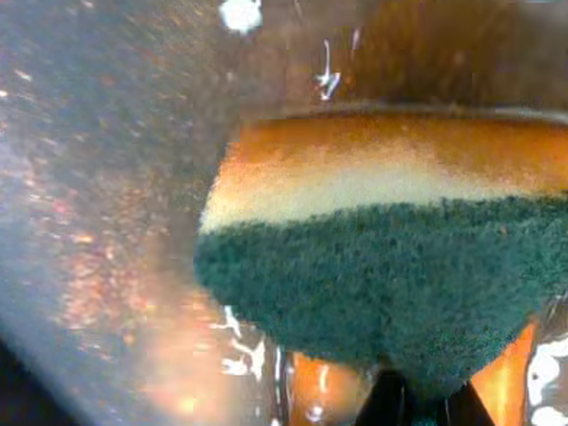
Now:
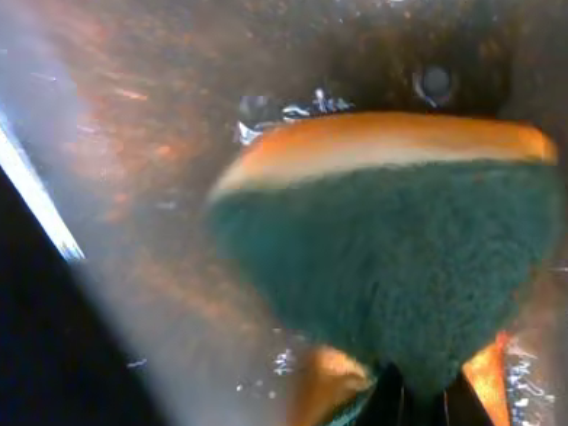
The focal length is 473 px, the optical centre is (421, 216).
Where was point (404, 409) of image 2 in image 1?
on the gripper
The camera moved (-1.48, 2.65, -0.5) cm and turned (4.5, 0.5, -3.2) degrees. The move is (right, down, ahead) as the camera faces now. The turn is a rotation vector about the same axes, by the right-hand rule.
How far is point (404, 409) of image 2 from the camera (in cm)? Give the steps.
Same point in image 1: it moves with the camera, so can't triangulate
Depth by eye ≈ 7.7 cm
